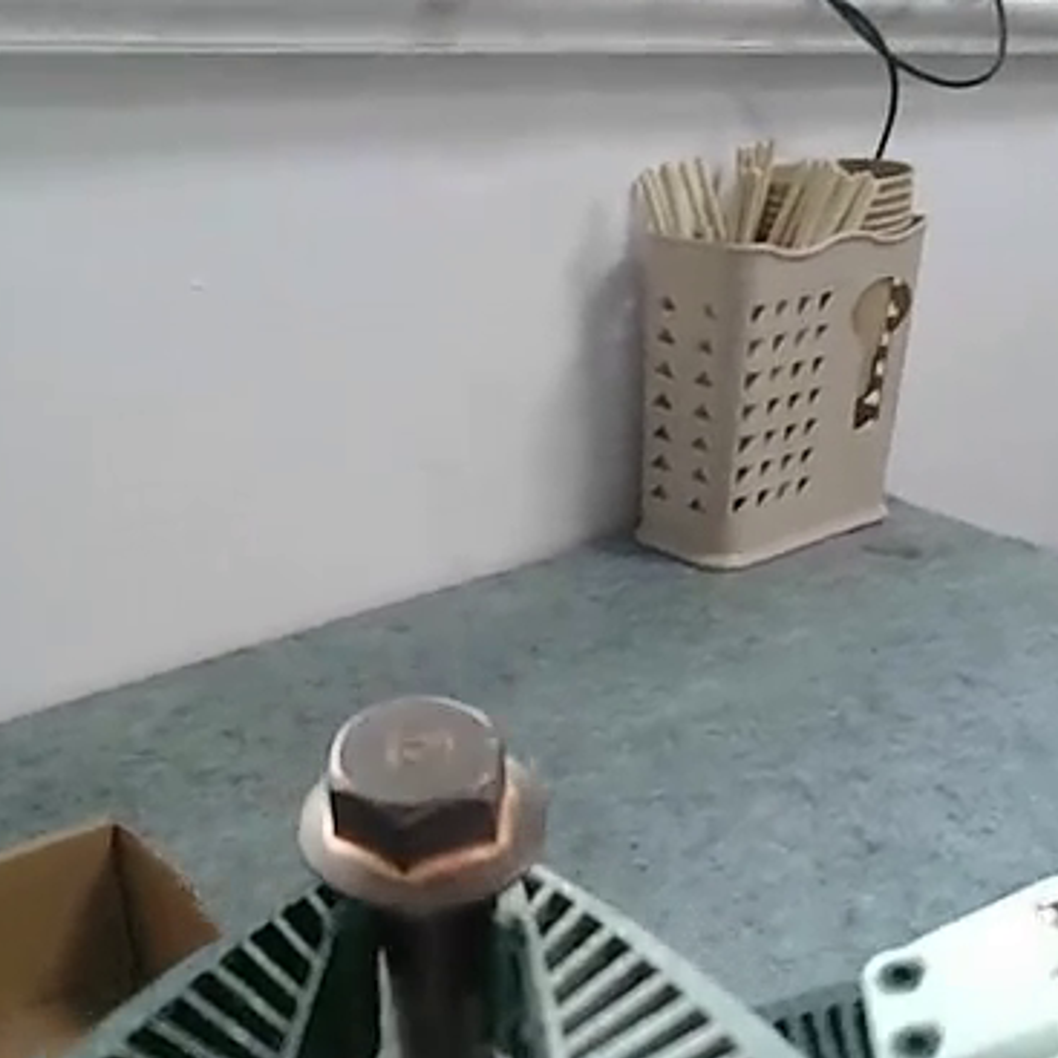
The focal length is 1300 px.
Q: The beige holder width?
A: approximately 13.2 cm
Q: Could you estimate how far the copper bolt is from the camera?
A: approximately 10.4 cm
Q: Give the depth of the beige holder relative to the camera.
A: approximately 61.5 cm
